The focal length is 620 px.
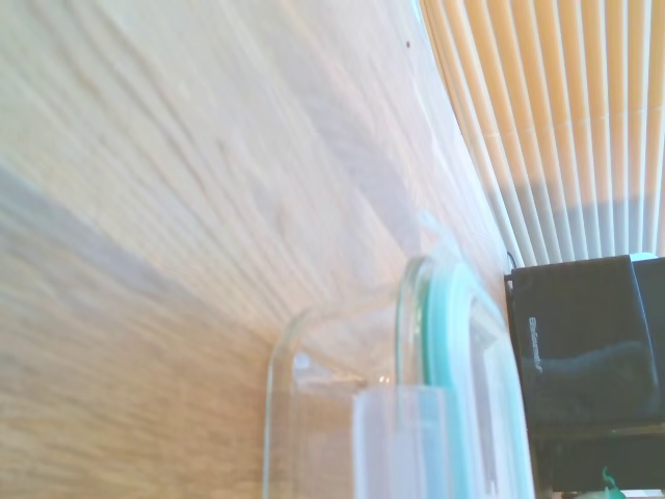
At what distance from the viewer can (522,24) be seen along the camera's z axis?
632 mm

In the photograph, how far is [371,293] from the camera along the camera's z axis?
0.303 meters

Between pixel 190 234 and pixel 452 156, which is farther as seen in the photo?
pixel 452 156

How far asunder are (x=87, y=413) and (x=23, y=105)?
0.061 meters

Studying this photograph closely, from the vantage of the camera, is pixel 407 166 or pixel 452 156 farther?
pixel 452 156

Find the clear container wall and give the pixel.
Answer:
(311, 395)

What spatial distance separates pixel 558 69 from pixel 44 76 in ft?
2.153

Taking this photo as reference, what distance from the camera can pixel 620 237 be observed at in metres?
1.015

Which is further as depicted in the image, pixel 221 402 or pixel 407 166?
pixel 407 166

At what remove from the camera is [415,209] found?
0.418m

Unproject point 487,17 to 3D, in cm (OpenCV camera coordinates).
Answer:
(14.5, -23.4, 62.3)

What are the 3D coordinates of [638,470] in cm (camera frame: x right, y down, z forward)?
(33.9, 24.8, 71.7)

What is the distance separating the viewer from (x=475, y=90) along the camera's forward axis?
0.712 meters

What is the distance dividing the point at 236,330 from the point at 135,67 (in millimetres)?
76

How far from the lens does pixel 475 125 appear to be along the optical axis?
0.761 metres

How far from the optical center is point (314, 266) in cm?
24.1

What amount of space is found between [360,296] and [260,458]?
115mm

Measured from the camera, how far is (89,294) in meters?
0.129
